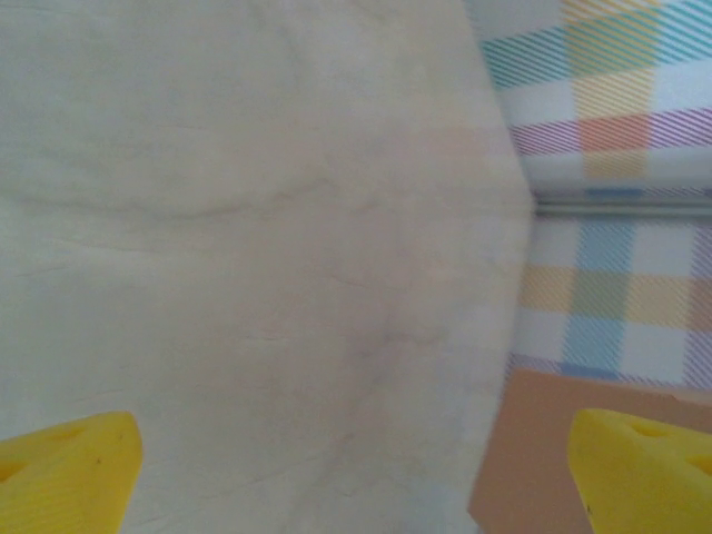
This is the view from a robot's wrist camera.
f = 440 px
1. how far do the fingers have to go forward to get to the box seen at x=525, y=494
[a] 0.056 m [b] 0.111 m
[b]
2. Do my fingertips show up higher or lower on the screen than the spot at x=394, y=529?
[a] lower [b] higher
[b]
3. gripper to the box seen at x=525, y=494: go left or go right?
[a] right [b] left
[a]
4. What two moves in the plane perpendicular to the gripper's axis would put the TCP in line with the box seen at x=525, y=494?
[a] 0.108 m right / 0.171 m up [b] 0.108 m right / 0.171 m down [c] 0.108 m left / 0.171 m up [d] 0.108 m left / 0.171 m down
[b]
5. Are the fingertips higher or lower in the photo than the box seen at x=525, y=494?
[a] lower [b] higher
[b]
